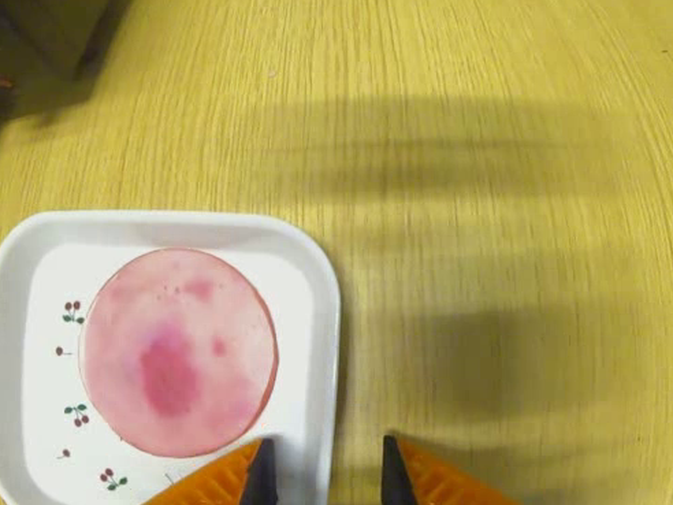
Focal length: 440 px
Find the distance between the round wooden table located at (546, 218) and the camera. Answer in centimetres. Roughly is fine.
about 14 centimetres
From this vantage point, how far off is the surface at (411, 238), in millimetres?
about 146 millimetres
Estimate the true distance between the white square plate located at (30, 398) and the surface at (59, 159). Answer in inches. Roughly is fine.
about 5 inches
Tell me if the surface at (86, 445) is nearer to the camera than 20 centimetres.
yes
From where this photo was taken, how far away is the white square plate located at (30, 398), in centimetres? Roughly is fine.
about 15 centimetres
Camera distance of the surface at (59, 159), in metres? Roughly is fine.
about 0.18 metres
